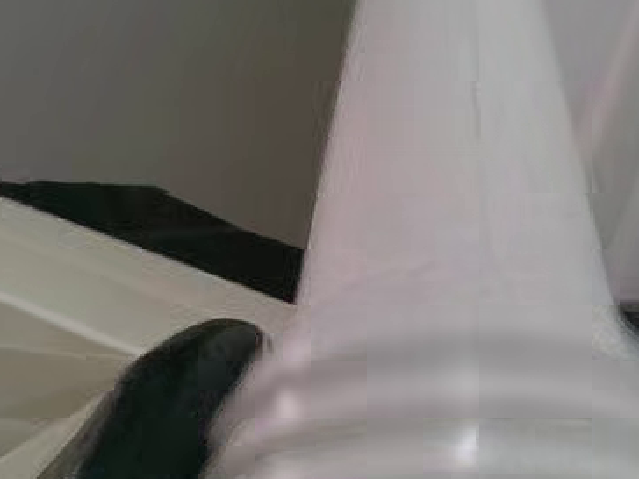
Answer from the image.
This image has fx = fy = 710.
I'd like the distance from the camera to the point at (413, 113). Answer in a sentence.

It's roughly 3.2 in from the lens.

depth of the point at (509, 267)
Answer in a sentence.

It's about 2.6 in away.

How far into the scene is the point at (539, 309), counting from the camera? Tell me briefly.

Roughly 2.5 in.

What's the distance from my viewpoint to the point at (636, 339)? Tell me briefly.

2.8 in from the camera.

need distance the point at (636, 339) to the point at (413, 113)
Answer in a sentence.

They're about 1.4 in apart.

How far away does the point at (350, 188) sit from the point where this was shot? Answer in a sentence.

It's roughly 3.0 in from the lens.

